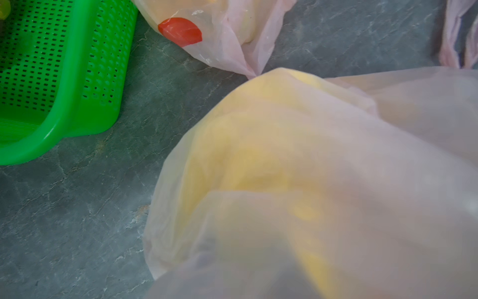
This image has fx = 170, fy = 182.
[request] How far left or right of the fingertips is the green basket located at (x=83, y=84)? Reply in plain English.
[reply] 133 millimetres left or so.
[request] For the next grasp on the bag located at (x=226, y=32), shift left or shift right? Reply in plain English.
[reply] Looks like left.
[request] How deep is the green basket relative to the fingertips, in the gripper's pointing direction? Reply in plain English.
[reply] That'd be 86 millimetres.
[request] the depth at the bag located at (x=226, y=32)? Reply in plain English.
[reply] 160 millimetres or so.
[request] Would you say the end effector should go up or down, in its camera view, to point directly at the bag located at (x=226, y=32)? Reply in plain English.
[reply] That's a move up.
